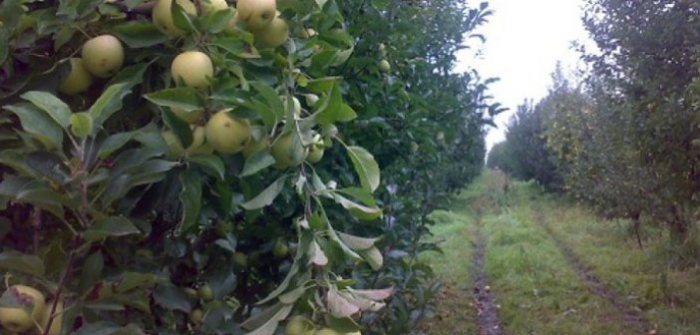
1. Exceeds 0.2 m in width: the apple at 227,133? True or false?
false
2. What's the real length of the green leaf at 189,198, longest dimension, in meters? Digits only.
0.09
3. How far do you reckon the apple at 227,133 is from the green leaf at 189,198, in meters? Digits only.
0.12
